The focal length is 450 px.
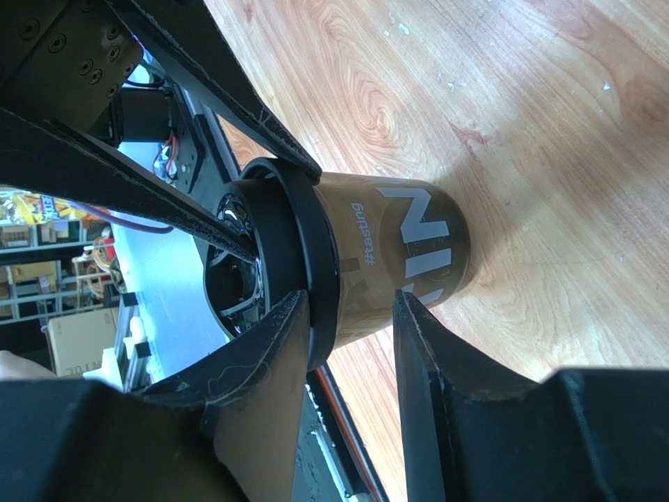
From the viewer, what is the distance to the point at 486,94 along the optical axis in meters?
0.200

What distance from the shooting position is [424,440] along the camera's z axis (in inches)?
3.25

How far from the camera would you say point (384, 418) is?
29.3 cm

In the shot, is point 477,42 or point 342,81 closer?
point 477,42

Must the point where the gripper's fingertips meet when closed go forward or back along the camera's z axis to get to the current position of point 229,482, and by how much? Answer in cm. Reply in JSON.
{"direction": "back", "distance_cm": 8.5}

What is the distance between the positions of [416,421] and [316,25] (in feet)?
0.928

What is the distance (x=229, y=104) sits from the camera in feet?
0.459

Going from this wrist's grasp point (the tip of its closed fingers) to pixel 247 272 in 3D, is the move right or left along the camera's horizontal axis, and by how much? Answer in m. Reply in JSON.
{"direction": "left", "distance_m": 0.041}

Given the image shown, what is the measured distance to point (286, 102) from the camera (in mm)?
346

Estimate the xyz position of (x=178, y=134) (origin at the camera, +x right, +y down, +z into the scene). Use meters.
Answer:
(-0.184, -0.138, 0.538)

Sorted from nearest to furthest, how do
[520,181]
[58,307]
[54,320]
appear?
[520,181], [54,320], [58,307]

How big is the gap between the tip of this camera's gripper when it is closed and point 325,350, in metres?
0.024

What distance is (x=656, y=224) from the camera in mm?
151

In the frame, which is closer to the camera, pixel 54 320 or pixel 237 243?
pixel 237 243

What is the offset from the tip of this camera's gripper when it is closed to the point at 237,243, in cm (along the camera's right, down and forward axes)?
(-3.9, -1.9, 1.1)

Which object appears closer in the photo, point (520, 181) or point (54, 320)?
point (520, 181)

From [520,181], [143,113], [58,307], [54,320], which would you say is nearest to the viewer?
[520,181]

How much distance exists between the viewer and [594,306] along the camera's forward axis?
0.564 ft

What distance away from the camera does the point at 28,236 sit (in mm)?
4150

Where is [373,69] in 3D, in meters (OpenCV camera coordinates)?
(0.023, -0.106, 0.261)

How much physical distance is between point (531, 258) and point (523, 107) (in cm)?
6.4

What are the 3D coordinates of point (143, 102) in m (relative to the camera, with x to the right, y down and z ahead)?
(-0.218, -0.170, 0.522)

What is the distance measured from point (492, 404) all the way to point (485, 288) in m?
0.182

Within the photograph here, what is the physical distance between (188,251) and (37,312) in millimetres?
4642

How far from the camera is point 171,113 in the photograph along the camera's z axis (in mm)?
538

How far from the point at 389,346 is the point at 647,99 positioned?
0.188m

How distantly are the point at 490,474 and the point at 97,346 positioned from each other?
4.360 meters
